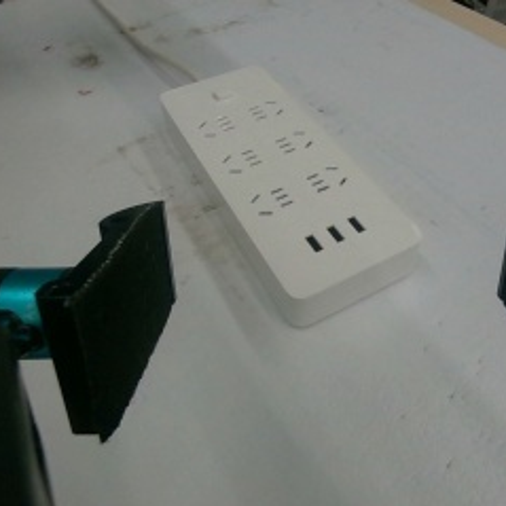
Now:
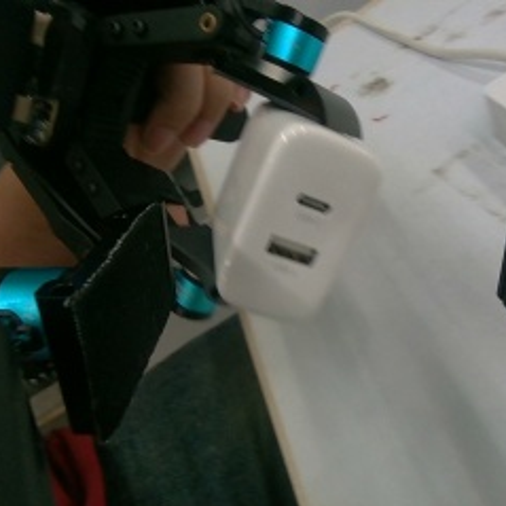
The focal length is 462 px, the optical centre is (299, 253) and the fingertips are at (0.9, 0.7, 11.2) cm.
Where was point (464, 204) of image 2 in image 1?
[134, 178]
